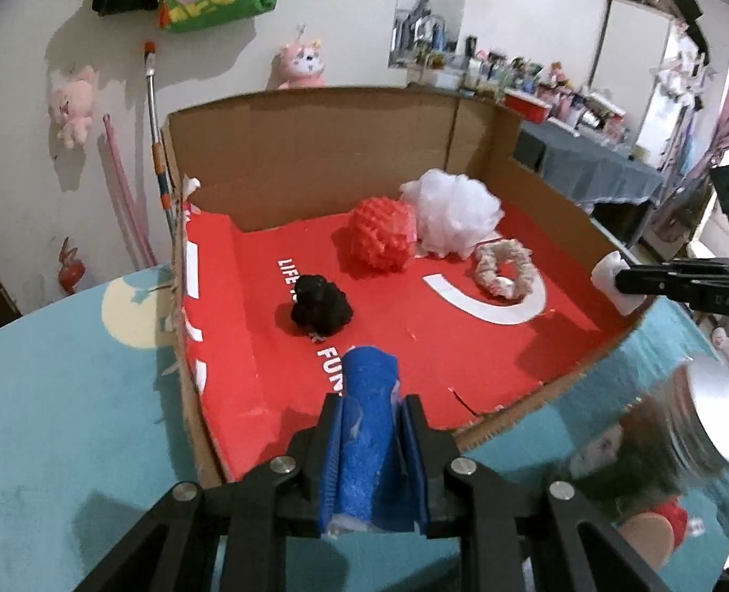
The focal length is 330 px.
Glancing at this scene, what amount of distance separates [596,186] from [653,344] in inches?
33.57

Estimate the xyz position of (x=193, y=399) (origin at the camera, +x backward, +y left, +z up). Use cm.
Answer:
(-12.2, 7.4, -4.3)

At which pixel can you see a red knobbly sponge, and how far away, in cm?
(381, 234), 25.1 cm

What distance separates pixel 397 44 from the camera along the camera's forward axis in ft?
3.061

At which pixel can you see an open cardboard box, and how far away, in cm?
[318, 143], 27.5 cm

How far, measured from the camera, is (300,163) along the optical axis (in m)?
0.282

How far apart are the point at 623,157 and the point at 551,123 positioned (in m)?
0.348

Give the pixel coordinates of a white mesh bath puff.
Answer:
(454, 213)

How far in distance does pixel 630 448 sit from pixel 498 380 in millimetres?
115

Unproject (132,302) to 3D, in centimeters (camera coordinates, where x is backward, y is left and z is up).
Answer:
(-23.6, 20.5, -0.2)

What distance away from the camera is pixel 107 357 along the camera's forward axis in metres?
0.195

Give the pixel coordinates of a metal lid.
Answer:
[712,420]

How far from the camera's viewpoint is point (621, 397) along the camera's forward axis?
0.208 metres

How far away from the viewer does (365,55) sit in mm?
933

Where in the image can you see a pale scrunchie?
(504,269)

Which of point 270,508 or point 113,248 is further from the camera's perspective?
point 113,248

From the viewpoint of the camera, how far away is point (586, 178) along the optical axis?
79.2 cm

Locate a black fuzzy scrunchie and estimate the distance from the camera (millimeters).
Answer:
[320, 306], 213 millimeters

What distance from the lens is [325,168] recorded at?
0.297 m

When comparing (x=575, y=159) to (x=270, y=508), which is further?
(x=575, y=159)

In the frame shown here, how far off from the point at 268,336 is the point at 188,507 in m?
0.165

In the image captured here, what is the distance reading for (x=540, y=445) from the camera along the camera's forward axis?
0.180m

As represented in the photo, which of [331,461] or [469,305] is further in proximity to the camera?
[469,305]
